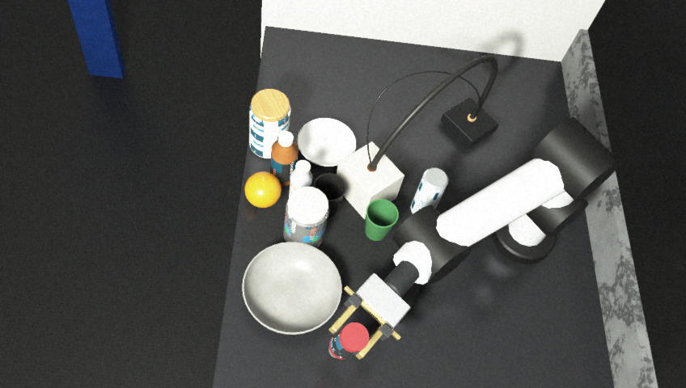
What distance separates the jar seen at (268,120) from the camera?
1.41m
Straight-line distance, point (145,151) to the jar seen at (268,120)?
1.34m
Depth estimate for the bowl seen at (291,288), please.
1.37m
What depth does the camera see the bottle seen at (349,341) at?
1.13m
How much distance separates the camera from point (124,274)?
2.34m
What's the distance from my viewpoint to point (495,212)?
1.24m
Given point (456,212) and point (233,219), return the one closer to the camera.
Point (456,212)
